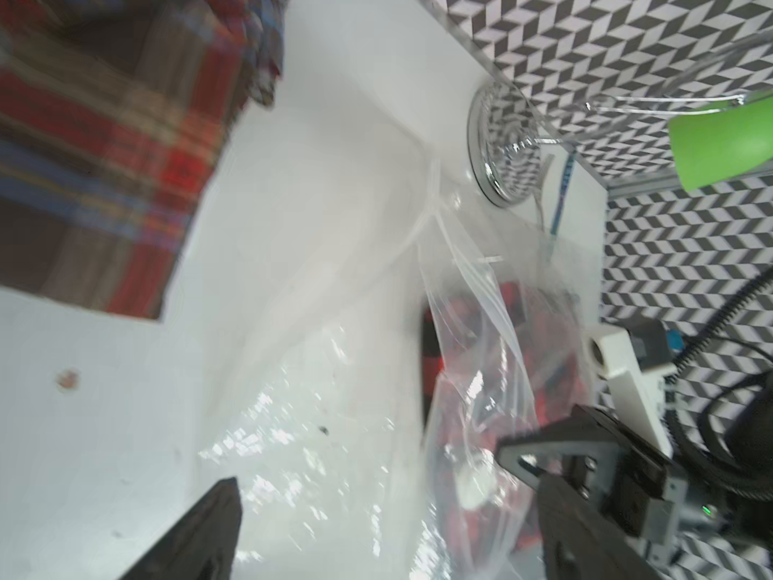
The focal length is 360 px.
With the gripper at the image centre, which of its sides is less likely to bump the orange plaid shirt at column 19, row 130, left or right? right
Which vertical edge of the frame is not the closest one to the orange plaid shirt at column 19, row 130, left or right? right
